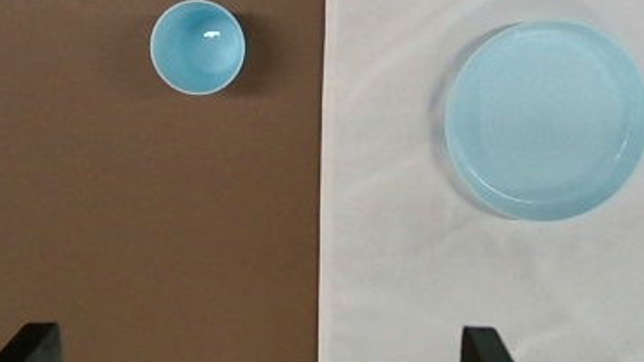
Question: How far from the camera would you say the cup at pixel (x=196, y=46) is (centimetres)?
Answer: 62.6 cm

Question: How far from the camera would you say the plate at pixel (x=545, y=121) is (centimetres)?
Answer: 62.5 cm

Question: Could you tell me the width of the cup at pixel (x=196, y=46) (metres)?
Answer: 0.085 m

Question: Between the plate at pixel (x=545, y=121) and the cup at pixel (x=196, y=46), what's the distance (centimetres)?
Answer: 32.8 cm

